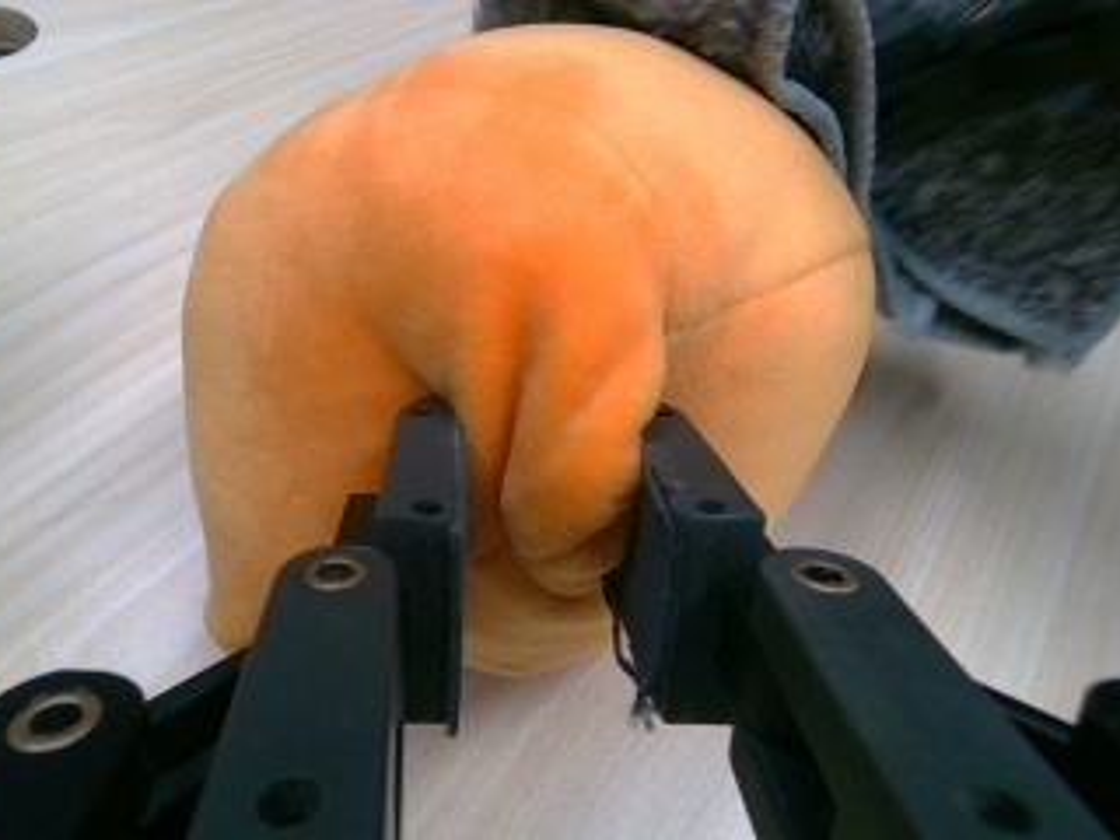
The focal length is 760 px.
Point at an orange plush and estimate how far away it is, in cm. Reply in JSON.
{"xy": [544, 236], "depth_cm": 8.7}
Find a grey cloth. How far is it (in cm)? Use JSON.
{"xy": [1027, 218], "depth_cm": 16.2}
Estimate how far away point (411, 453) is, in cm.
8.7
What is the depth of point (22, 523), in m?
0.168
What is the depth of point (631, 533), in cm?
9.1
